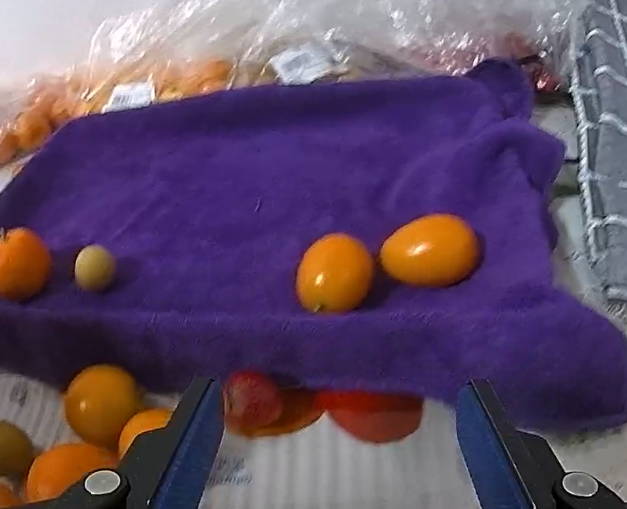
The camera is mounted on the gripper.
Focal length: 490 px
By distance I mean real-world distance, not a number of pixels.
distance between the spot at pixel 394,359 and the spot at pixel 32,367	6.9 in
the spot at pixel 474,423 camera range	3.9 in
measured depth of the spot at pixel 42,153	13.1 in
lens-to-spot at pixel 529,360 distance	6.1 in
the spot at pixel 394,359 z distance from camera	6.7 in
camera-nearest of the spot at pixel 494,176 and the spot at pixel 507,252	the spot at pixel 507,252
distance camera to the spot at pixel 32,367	8.3 in
